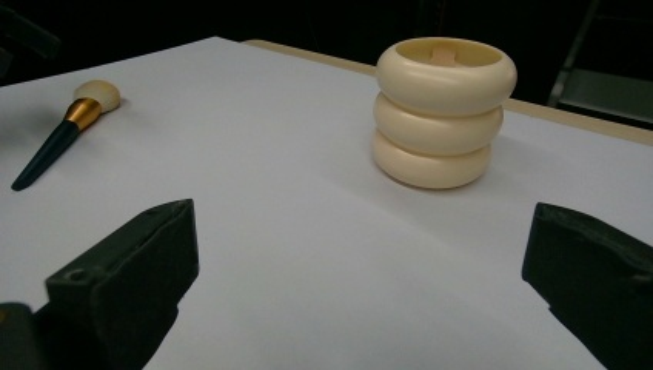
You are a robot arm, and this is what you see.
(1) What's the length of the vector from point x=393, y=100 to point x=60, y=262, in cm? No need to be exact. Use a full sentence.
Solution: Measured in 3D, the distance from point x=393, y=100 to point x=60, y=262 is 26 cm.
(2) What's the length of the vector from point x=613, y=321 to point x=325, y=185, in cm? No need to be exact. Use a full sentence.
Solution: Measured in 3D, the distance from point x=613, y=321 to point x=325, y=185 is 23 cm.
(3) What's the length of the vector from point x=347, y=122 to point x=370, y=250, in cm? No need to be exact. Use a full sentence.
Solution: Measured in 3D, the distance from point x=347, y=122 to point x=370, y=250 is 19 cm.
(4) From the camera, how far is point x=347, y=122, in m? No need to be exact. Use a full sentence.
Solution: Looking through the camera, point x=347, y=122 is about 0.37 m away.
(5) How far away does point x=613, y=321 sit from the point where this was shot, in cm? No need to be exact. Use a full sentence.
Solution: From where the picture was taken, point x=613, y=321 is about 7 cm away.
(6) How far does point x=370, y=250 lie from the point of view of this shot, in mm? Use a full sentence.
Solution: The distance between the lens and point x=370, y=250 is 225 mm.
